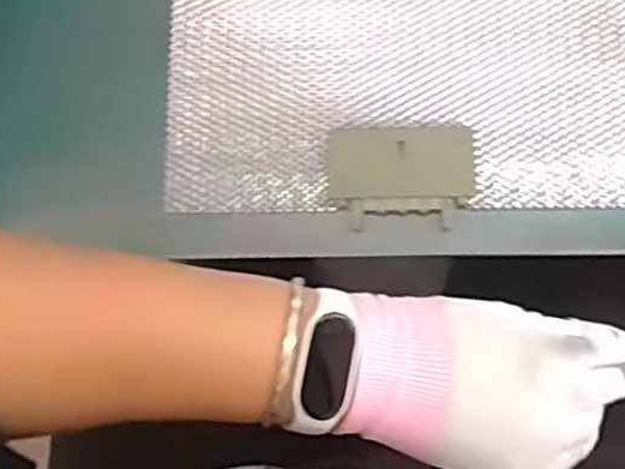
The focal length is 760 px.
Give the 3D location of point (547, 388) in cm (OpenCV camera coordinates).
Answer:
(10.6, 6.8, 34.4)

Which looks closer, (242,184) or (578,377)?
(578,377)

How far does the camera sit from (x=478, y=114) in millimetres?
437

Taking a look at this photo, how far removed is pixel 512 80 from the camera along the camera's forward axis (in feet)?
1.43

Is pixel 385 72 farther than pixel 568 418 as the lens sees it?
Yes

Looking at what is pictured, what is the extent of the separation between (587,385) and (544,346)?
0.03m

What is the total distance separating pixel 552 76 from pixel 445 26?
0.07m

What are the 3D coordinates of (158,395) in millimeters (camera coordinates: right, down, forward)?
(-65, 68, 349)

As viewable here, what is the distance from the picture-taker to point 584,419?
0.36m

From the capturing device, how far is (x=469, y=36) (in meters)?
0.44

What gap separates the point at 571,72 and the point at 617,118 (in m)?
0.04

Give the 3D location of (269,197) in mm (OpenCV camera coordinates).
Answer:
(-24, -22, 448)

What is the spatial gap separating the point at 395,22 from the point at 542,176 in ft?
0.42

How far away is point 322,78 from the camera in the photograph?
1.476 ft

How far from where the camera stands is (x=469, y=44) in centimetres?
44.0

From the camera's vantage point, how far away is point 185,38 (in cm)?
45.6

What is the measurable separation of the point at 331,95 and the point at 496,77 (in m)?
0.10

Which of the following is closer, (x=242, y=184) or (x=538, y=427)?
(x=538, y=427)

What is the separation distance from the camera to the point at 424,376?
34.5 centimetres

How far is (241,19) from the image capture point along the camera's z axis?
0.46 meters

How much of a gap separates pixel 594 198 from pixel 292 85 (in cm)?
18.8
